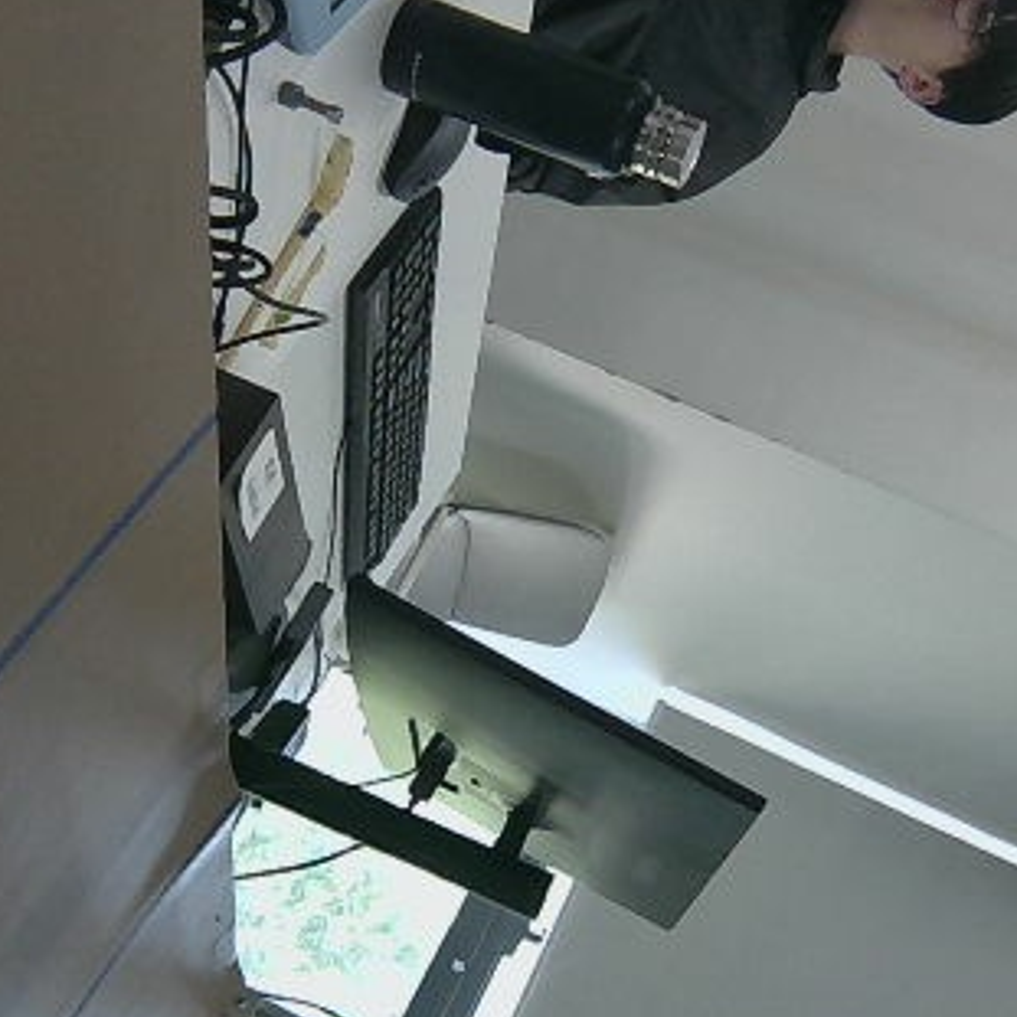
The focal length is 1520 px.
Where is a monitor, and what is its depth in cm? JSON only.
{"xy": [619, 812], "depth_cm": 112.3}
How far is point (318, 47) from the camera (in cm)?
88.4
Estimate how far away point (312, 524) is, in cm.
136.1
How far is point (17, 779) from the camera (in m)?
0.738
